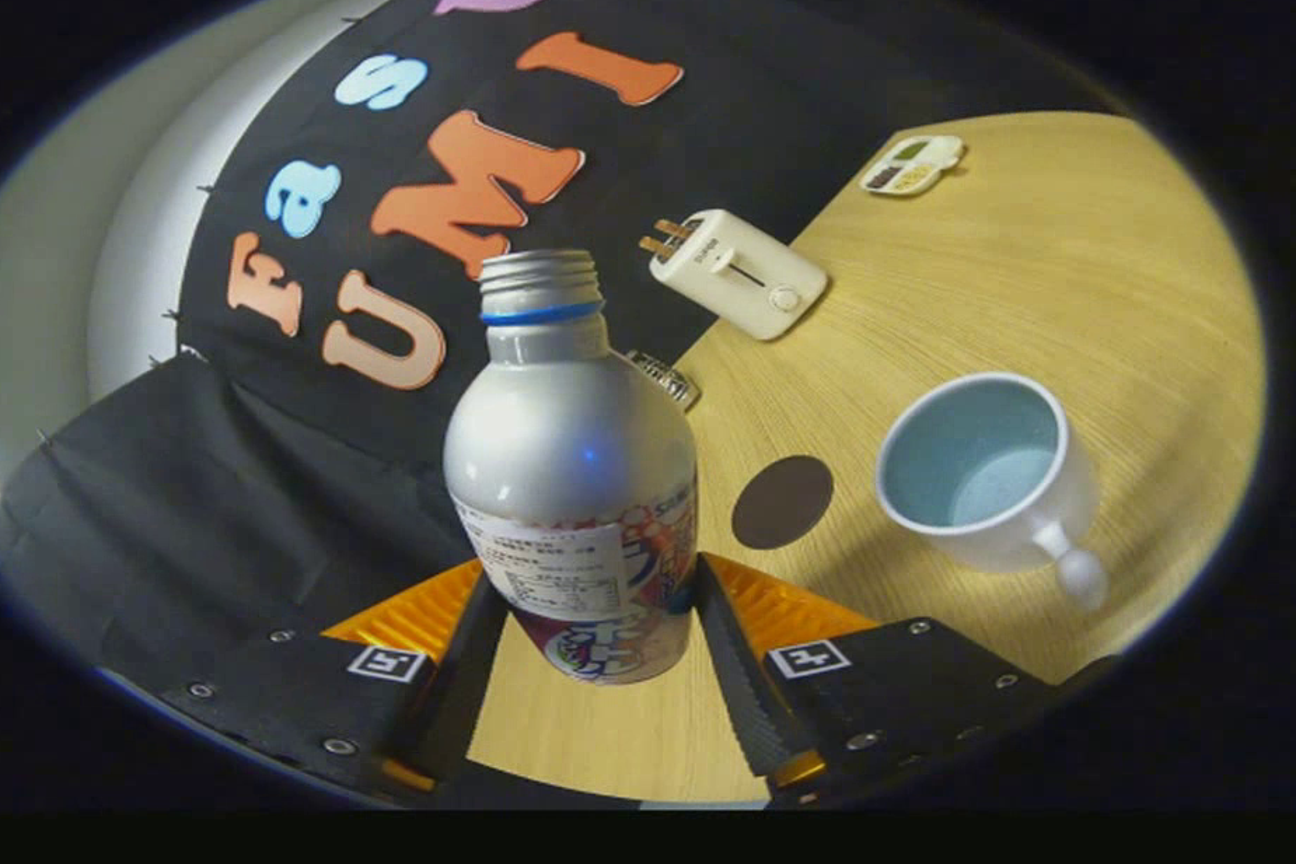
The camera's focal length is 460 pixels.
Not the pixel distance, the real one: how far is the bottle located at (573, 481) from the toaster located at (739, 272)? About 400 millimeters
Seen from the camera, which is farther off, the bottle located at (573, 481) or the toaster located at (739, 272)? The toaster
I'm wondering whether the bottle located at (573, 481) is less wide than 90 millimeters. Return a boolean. True
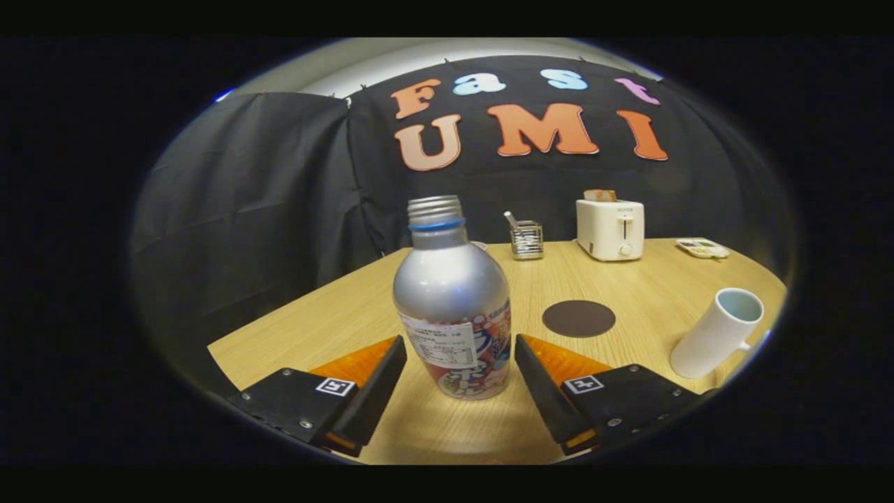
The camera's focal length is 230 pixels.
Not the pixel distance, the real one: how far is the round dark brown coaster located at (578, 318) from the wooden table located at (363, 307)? About 352 millimeters
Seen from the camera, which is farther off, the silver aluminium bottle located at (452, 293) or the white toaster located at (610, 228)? The white toaster
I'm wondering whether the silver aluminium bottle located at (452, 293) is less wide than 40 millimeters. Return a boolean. False
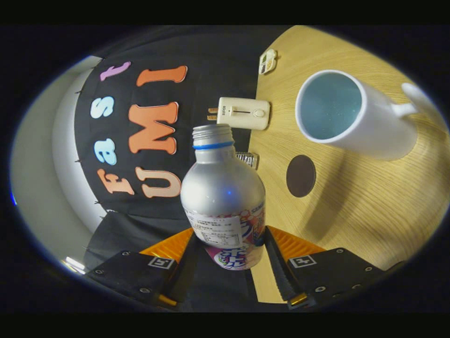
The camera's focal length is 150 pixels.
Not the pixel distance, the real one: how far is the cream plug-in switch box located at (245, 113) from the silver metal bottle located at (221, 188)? About 385 millimeters
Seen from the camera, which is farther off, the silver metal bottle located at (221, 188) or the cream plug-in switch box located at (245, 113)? The cream plug-in switch box
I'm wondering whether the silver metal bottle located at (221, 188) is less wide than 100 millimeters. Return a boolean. True
